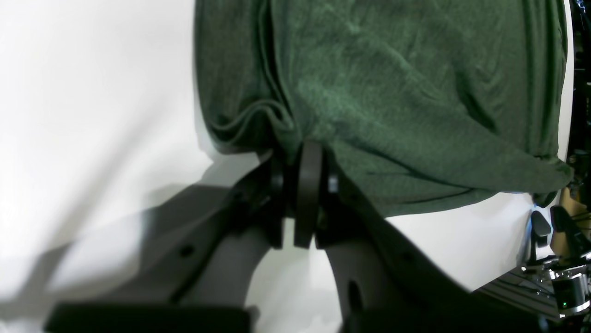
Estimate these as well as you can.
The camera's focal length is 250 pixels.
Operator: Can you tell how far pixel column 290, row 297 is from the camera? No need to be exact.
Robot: Pixel column 290, row 297 has a depth from the camera of 14 centimeters.
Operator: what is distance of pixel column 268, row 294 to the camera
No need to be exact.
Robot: The estimated depth of pixel column 268, row 294 from the camera is 14 centimeters.
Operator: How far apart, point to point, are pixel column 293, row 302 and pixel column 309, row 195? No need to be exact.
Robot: Measured in 3D, the distance from pixel column 293, row 302 to pixel column 309, row 195 is 8 centimeters.
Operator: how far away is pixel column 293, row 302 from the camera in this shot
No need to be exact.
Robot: From the lens, pixel column 293, row 302 is about 15 centimeters away.
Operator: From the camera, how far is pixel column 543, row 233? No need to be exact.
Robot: The depth of pixel column 543, row 233 is 37 centimeters.
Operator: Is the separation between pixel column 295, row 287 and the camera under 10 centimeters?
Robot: No
